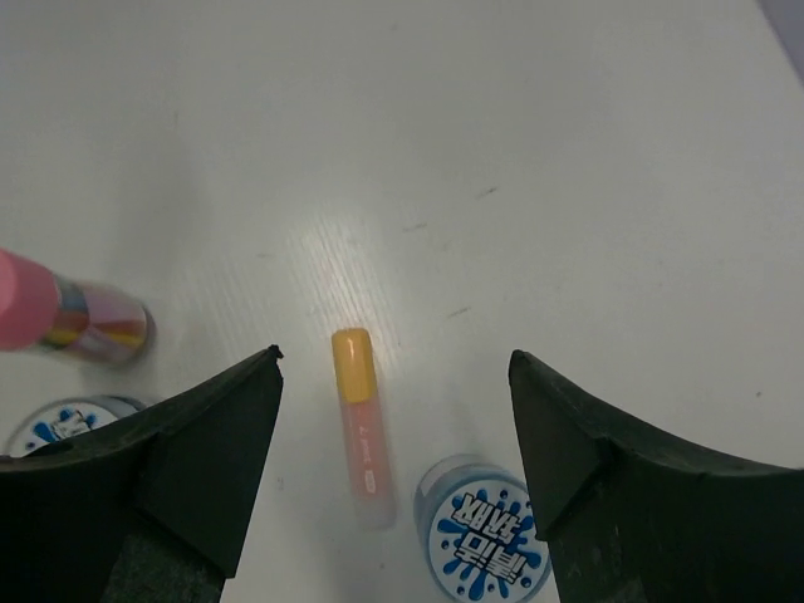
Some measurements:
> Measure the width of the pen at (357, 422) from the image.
24 millimetres
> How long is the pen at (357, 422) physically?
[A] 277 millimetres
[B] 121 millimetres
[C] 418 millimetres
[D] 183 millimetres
B
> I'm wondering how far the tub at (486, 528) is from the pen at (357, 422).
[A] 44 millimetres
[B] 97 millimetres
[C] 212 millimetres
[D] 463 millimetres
B
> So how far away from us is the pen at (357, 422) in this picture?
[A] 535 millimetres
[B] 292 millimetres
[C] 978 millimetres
B
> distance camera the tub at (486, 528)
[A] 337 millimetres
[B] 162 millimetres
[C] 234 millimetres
C
